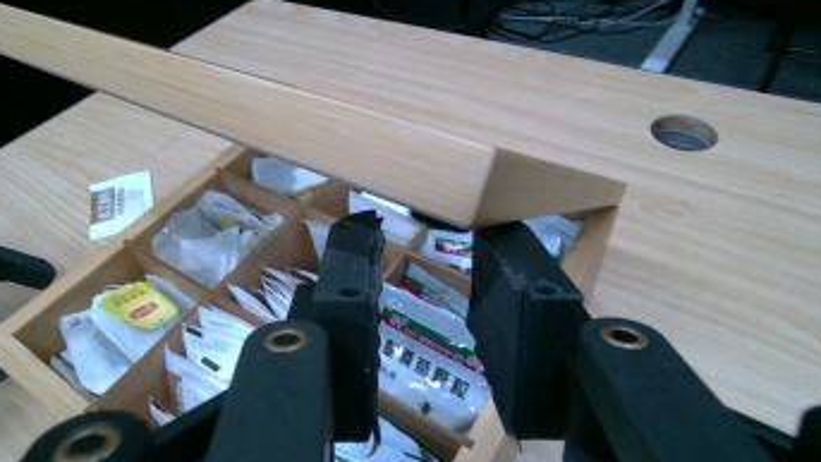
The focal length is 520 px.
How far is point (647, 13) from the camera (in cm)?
197.4
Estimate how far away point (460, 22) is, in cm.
180.0
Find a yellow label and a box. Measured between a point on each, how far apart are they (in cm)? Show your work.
Yellow label: at (137, 305), depth ≈ 26.6 cm
Box: at (22, 343), depth ≈ 25.0 cm
Gap across the image ≈ 5.1 cm
Depth gap = 26.6 − 25.0 = 1.6 cm
Straight-line distance = √(gap across the image² + depth gap²) = √(5.1² + 1.6²) = 5.3 cm
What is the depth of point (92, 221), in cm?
41.0
